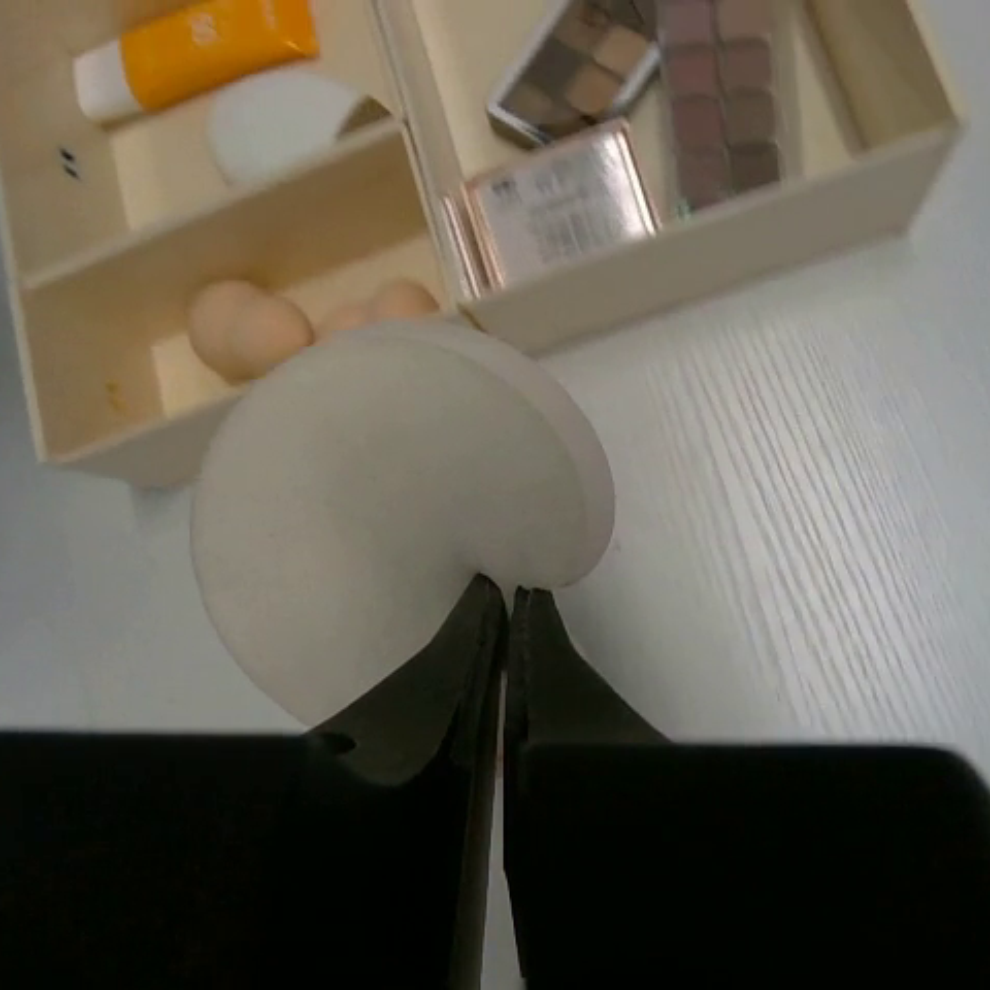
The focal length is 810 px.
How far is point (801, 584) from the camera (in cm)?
30.4
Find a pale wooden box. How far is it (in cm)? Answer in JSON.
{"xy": [100, 345], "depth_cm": 34.0}
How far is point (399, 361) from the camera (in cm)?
13.1
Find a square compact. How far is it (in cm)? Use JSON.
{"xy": [584, 67], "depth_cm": 33.5}
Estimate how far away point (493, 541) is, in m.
0.14
